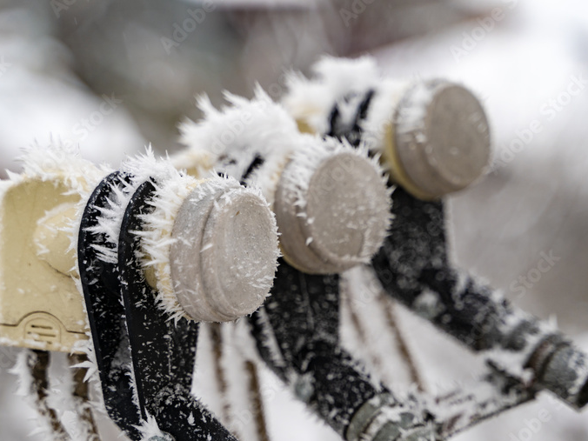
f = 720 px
- If you measured straight from pixel <443, 175> to the beige plastic housing seen at <37, 269> with a ruler, what would you get?
- Approx. 224 millimetres.
- Which object lies further away from the lens, the beige plastic housing seen at <37, 269> or pixel <443, 175>?
- Pixel <443, 175>.
- distance from pixel <442, 259> to the white plastic cap seen at <223, 250>?
- Approx. 220 millimetres.
- Find the distance between pixel <442, 259> and the camera.
- Approx. 453 millimetres.
- Estimate how far from the lens the white plastic cap seen at <223, 250> is.
- Approx. 266 millimetres.
- Range to pixel <143, 171>?
- Approx. 288 millimetres.
